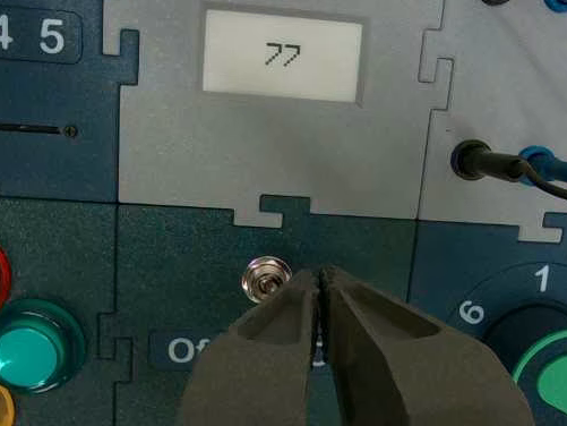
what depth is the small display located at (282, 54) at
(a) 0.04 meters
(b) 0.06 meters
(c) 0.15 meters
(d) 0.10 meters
(c)
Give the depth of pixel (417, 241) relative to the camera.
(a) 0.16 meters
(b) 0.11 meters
(a)
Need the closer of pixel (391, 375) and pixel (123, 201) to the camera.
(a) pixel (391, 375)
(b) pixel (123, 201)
(a)
